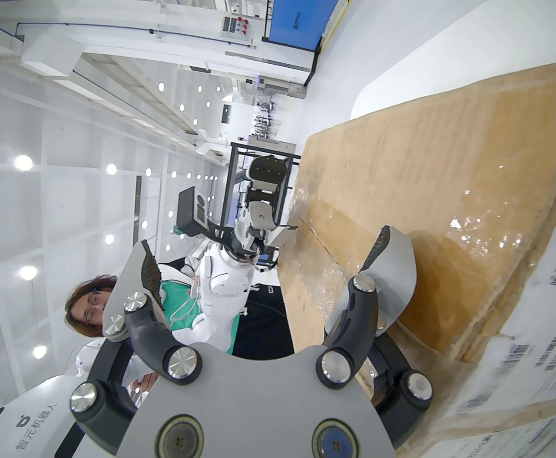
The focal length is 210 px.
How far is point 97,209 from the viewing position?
3796 millimetres

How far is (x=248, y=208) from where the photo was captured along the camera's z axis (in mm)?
321

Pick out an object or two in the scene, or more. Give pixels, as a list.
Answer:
- cardboard (435, 173)
- printed label (512, 377)

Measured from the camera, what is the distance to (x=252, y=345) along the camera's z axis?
934 millimetres

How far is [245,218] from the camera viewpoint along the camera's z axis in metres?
0.326

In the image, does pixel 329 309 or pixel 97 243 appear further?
pixel 97 243

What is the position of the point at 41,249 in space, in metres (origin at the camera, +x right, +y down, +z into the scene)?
(-3.297, 0.341, 2.916)

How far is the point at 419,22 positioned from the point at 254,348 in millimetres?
2221

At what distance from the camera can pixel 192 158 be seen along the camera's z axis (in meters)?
6.393

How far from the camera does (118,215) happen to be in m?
4.276

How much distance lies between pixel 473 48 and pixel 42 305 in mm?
4796

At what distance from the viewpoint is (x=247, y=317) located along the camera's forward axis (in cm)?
96.8

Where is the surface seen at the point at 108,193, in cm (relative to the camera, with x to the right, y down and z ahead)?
(-306.0, -62.2, 397.7)

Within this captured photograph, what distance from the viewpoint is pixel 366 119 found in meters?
0.174

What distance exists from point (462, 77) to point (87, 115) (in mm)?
4726

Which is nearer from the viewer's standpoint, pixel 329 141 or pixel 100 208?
pixel 329 141

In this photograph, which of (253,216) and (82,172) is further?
(82,172)

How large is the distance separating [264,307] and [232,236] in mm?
744
